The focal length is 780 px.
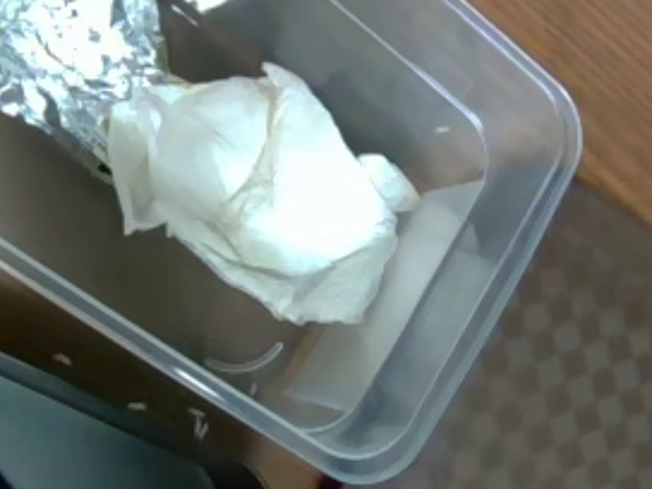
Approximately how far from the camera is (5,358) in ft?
0.829

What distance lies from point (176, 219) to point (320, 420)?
0.080 metres

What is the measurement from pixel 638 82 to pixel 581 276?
9.8 centimetres

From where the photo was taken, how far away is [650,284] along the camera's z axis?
0.372 m

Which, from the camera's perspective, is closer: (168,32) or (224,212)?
(224,212)

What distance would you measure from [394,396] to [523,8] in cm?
21.0

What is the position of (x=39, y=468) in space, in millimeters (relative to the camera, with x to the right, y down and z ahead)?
(-102, 79, 261)

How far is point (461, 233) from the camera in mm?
261

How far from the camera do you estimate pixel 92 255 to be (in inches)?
10.89

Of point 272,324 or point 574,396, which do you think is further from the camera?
point 574,396

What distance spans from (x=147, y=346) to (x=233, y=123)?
0.102 meters

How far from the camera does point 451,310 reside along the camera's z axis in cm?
23.8

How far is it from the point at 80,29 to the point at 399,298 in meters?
0.136

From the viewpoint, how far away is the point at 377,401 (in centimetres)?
23.3

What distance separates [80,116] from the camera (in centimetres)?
25.0

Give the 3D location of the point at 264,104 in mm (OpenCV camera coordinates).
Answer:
(-23, -49, 278)

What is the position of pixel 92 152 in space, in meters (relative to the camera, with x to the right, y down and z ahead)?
(-0.078, -0.031, 0.255)

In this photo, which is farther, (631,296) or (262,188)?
(631,296)

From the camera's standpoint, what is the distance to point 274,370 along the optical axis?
300mm

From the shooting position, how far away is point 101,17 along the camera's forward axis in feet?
0.806

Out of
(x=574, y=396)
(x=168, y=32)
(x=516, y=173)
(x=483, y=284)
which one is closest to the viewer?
(x=483, y=284)

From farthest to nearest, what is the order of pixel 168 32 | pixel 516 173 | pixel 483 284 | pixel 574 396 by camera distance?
1. pixel 574 396
2. pixel 168 32
3. pixel 516 173
4. pixel 483 284

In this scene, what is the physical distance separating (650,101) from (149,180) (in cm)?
25.0
